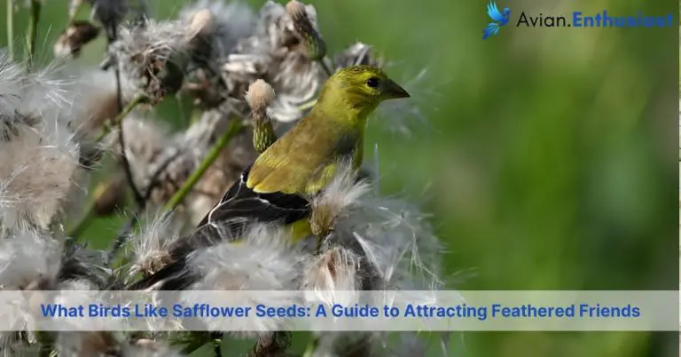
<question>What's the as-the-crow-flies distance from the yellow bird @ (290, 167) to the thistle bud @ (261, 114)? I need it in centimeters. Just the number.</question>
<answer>2.2</answer>
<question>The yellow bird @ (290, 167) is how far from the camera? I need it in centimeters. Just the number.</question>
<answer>45.7</answer>
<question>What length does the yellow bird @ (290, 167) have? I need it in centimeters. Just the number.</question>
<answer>11.2</answer>
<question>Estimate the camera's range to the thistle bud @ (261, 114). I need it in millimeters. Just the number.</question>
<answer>464</answer>
